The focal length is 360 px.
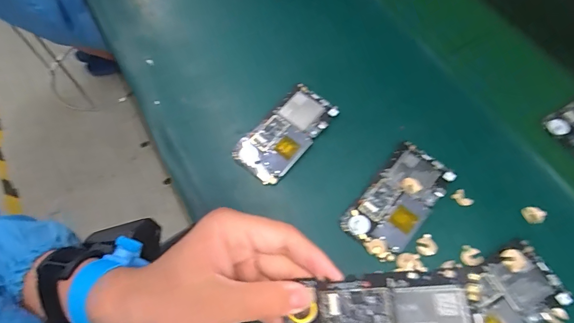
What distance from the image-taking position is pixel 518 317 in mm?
329

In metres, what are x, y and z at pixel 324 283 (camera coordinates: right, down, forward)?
(0.025, 0.083, 0.246)

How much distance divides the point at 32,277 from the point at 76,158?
1.158 meters

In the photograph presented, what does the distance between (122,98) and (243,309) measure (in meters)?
1.274

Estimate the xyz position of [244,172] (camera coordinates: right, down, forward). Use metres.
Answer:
(-0.048, 0.013, 0.409)

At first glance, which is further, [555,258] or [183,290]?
[555,258]

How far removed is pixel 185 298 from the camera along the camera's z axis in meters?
0.221

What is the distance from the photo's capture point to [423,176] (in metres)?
0.389

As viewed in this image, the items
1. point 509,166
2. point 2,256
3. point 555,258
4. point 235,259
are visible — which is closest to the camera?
point 235,259

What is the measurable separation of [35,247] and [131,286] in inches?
4.60

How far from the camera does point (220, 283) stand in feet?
0.742

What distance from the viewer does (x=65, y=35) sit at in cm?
90.5

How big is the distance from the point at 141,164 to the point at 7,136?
19.97 inches

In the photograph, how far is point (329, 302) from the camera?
242mm

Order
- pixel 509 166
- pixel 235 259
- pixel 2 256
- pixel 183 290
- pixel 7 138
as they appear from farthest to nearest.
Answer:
pixel 7 138
pixel 509 166
pixel 2 256
pixel 235 259
pixel 183 290

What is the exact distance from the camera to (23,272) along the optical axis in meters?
0.274

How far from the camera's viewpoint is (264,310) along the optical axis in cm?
22.5

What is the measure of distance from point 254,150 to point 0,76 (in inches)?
57.11

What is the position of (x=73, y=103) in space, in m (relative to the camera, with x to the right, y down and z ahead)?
(-0.787, -0.214, 1.336)

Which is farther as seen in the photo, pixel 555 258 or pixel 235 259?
pixel 555 258

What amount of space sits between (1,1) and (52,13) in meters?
0.102

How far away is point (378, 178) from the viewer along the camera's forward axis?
0.392 meters
